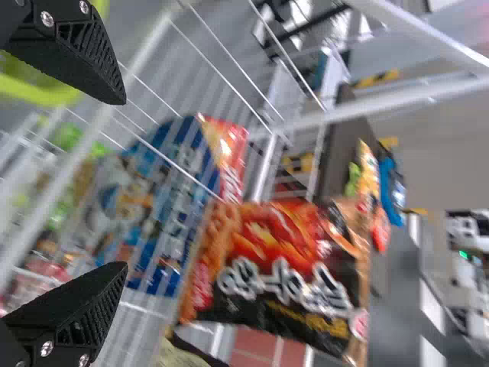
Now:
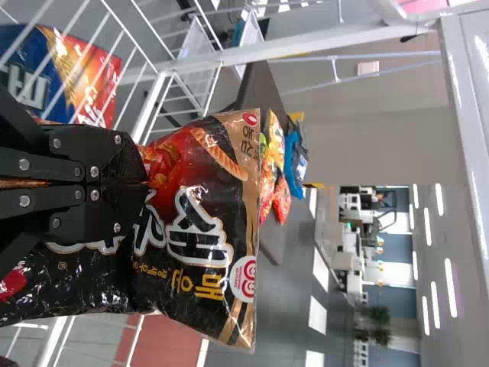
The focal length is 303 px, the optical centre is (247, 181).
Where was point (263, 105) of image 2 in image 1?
[354, 135]
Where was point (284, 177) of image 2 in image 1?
[381, 205]
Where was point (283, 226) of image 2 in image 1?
[382, 256]
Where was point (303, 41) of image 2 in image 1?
[396, 99]
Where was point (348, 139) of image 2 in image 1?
[451, 160]
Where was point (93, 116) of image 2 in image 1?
[231, 174]
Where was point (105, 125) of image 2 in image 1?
[238, 180]
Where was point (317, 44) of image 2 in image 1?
[409, 100]
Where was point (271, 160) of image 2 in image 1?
[366, 189]
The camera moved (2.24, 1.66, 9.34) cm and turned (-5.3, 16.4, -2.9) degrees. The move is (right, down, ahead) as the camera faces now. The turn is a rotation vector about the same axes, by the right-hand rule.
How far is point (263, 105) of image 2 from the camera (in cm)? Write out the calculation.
In image 1: (354, 135)
Lens distortion: small
Corrected for the turn = (354, 135) rotated by (5.3, -16.4, 2.9) degrees = (267, 112)
Parallax in y = 112 − 105 = 7 px, too small to triangulate
Depth ≈ 130.5 cm
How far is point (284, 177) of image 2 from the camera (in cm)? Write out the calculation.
In image 1: (381, 205)
Lens distortion: small
Corrected for the turn = (381, 205) rotated by (5.3, -16.4, 2.9) degrees = (286, 180)
Parallax in y = 180 − 177 = 3 px, too small to triangulate
Depth ≈ 145.9 cm
